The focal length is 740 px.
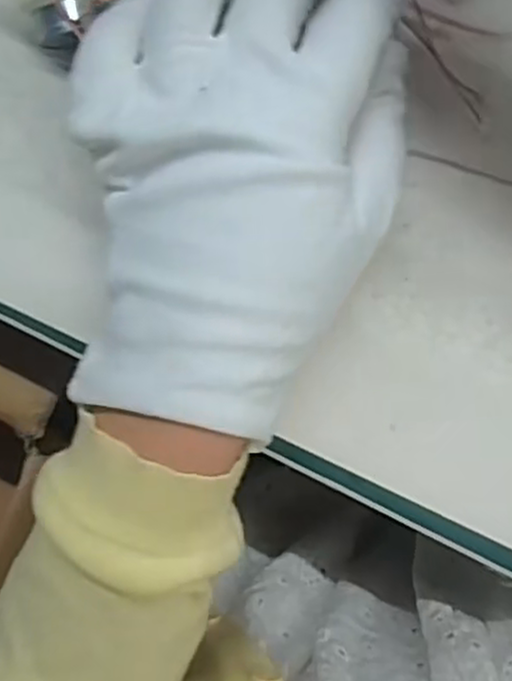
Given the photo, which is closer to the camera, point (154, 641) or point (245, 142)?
point (245, 142)

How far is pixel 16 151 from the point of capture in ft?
0.90

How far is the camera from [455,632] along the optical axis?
0.31 meters

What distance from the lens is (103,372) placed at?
22.0 cm

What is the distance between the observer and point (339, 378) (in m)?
0.27

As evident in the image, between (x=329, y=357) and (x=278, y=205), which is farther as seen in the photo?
(x=329, y=357)

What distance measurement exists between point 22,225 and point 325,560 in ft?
0.77

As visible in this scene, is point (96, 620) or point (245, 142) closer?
point (245, 142)

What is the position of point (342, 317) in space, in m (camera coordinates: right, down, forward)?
(0.031, -0.009, 0.270)

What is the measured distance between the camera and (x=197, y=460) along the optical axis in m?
0.22

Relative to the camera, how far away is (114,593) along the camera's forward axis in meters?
0.23

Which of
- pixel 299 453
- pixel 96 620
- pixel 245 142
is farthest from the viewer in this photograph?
pixel 299 453

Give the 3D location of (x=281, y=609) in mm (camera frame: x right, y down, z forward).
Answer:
(12, 128, 355)

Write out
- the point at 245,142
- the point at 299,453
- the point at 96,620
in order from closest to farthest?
1. the point at 245,142
2. the point at 96,620
3. the point at 299,453

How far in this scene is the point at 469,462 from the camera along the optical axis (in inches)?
10.64

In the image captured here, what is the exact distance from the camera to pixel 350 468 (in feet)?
0.88

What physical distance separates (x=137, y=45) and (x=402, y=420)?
0.16 meters

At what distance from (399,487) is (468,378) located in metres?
0.05

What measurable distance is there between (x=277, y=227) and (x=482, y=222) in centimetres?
10.4

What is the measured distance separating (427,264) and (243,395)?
98 millimetres

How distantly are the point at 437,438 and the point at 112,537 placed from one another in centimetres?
12.2

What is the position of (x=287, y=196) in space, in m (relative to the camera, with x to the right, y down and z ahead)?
(0.009, -0.041, 0.211)

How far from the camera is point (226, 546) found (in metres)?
0.24
